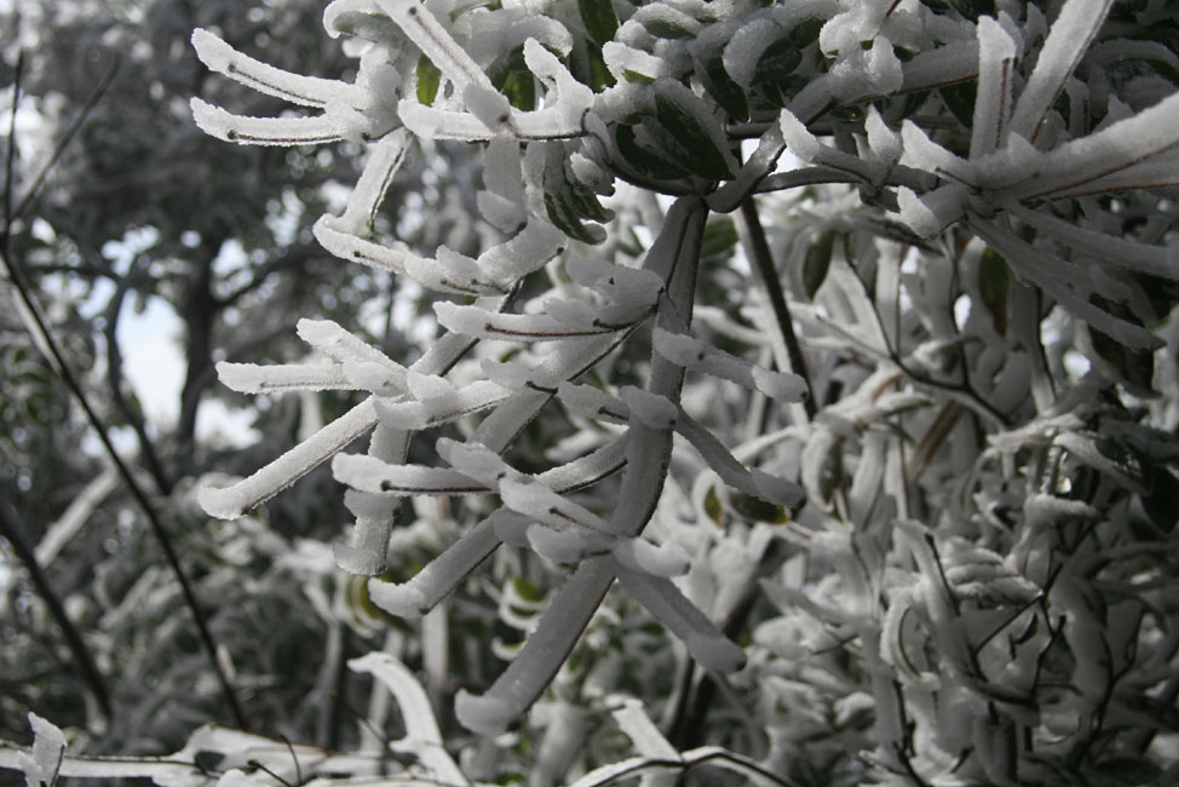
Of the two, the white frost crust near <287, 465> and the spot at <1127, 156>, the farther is the white frost crust near <287, 465>.
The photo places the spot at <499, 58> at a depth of fifty centimetres.
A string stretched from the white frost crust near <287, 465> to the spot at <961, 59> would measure twenty-five centimetres.
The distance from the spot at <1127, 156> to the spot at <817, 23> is eleven centimetres.
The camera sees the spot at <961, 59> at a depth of forty-seven centimetres.
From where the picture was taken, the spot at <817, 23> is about forty-eight centimetres away.
